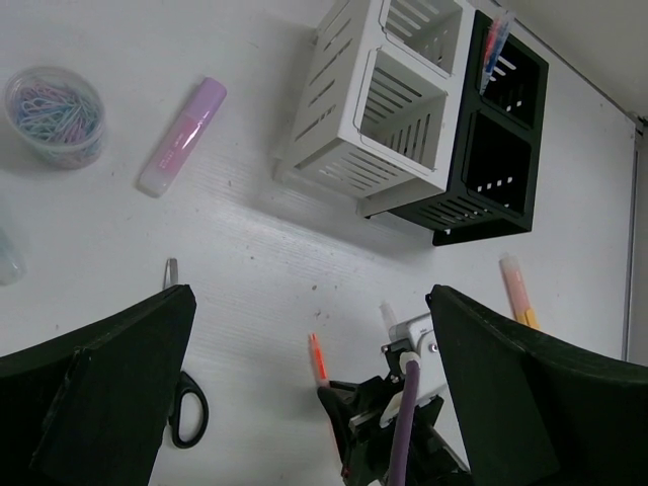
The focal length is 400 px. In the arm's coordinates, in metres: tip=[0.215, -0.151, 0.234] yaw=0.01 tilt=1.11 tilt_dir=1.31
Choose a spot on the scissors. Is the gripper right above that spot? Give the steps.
Scissors: pixel (185, 387)
Where the gripper would land: (200, 302)
Offset right in the image ≈ -0.011 m
Offset up in the image ≈ -0.071 m
Image right, in the arm's axes = (cos(yaw), sin(yaw)) = (cos(0.01), sin(0.01)) = (1.000, 0.010)
Image up, in the arm's axes = (-sin(yaw), cos(yaw)) = (-0.010, 1.000)
Move = offset right * image right + offset up * image up = -0.011 * (1.000, 0.010) + (-0.071) * (-0.010, 1.000) = (-0.010, -0.071) m
Goal = tip + move = (0.215, -0.151) + (-0.010, -0.071) = (0.205, -0.222) m
Length of the move = sqrt((-0.010)^2 + (-0.071)^2) = 0.072 m
Lined up (within 0.02 m)? 0.072 >= 0.02, so no
